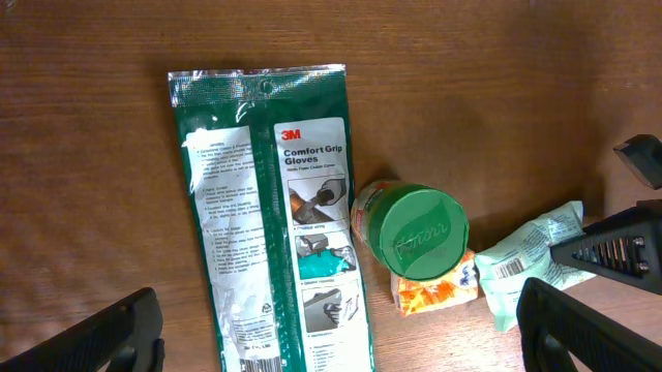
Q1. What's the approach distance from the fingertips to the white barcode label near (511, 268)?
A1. 0.172 metres

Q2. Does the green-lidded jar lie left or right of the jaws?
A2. Right

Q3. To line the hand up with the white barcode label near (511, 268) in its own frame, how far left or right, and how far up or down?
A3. Right by 0.166 metres; down by 0.130 metres

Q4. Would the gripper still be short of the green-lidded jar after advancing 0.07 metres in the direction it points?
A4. Yes

